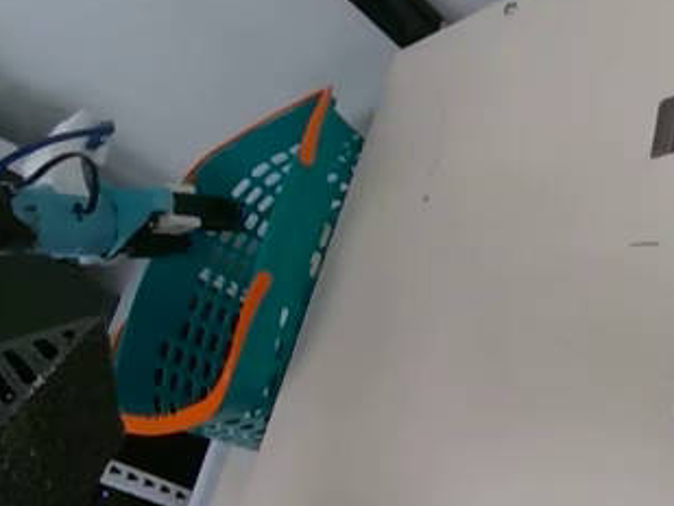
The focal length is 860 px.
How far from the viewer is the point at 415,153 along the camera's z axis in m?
0.827

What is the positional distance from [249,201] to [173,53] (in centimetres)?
23.9

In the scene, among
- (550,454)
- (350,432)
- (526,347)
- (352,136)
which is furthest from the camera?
(352,136)

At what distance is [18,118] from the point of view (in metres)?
1.481

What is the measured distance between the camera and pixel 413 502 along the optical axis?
590 mm

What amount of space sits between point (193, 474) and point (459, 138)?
940 mm

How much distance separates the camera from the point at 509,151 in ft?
2.338

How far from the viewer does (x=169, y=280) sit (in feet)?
3.378

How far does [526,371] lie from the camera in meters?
0.568

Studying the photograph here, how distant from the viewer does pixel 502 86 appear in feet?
2.520

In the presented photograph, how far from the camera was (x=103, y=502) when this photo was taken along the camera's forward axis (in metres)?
1.469

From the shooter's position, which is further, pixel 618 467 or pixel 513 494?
pixel 513 494

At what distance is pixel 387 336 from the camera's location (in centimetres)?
71.4

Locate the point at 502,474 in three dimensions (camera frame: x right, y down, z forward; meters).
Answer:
(0.107, 0.143, 0.538)

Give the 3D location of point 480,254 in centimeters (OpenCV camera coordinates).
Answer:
(11.4, 0.1, 67.3)

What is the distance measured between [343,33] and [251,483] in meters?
0.550

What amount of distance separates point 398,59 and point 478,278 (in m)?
0.373

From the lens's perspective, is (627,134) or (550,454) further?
(627,134)

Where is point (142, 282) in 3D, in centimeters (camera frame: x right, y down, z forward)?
(-21.7, 3.6, 101.3)

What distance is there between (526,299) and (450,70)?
1.068 feet

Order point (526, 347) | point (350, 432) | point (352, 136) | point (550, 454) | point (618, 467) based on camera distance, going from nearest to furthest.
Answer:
point (618, 467) → point (550, 454) → point (526, 347) → point (350, 432) → point (352, 136)

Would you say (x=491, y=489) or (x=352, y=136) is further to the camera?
(x=352, y=136)

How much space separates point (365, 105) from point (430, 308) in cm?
48.6
